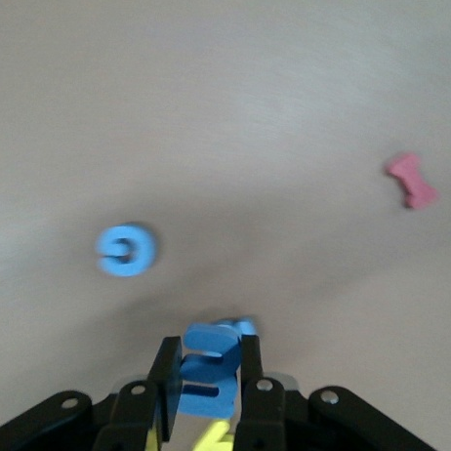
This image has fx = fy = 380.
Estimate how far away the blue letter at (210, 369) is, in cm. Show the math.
Real size ≈ 3.6 cm
Edges: (207, 416), (214, 325)
Apparent size = sqrt((214 - 207)^2 + (416 - 325)^2) = 91 px
Distance = focal length * real size / apparent size = 380 * 3.6 / 91 = 15.0 cm
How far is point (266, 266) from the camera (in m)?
0.230
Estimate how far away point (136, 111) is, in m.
0.215
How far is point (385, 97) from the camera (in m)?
0.214
